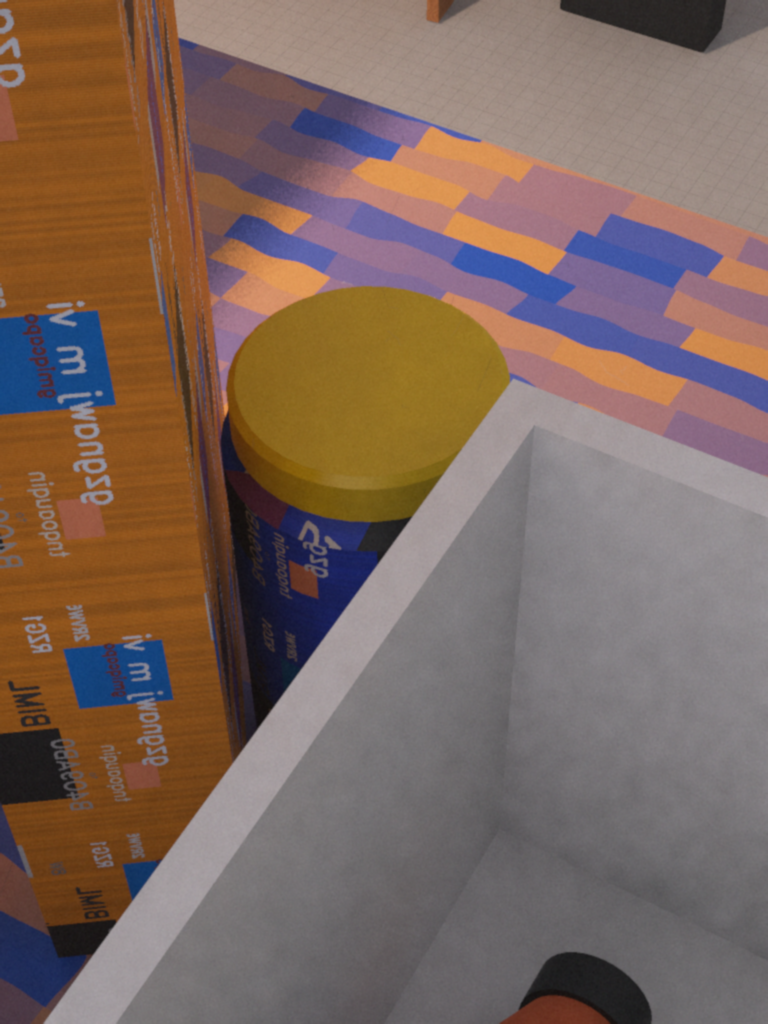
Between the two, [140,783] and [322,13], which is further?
[322,13]

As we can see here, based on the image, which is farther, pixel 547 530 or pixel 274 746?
pixel 547 530

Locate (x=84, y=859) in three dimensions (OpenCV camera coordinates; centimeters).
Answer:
(-7.4, 8.6, 40.4)

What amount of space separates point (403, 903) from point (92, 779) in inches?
3.20

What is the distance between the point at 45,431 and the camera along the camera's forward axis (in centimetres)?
28.9

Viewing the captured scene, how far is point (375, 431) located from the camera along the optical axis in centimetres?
36.6

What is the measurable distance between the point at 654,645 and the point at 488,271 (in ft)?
0.925

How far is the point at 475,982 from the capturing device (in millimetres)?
435

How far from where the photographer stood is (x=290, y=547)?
0.377 metres

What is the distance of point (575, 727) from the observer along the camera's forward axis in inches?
16.06

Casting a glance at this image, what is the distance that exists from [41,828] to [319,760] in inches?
4.81

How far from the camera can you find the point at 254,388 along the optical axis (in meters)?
0.375

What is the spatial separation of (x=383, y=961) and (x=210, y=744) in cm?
7.5

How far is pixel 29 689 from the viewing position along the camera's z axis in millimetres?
347

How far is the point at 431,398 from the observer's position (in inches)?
14.68

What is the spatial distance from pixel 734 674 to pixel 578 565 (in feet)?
0.137

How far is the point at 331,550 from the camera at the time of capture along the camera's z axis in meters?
0.371

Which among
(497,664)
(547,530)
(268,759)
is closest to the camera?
(268,759)

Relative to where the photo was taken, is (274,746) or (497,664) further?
(497,664)

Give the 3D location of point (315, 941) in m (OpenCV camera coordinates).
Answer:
(-0.014, 0.089, 0.339)

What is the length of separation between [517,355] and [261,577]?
8.78 inches

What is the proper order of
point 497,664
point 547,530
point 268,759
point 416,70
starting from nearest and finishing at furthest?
point 268,759 < point 547,530 < point 497,664 < point 416,70

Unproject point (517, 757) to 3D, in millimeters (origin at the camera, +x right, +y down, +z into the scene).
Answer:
(35, 65, 432)
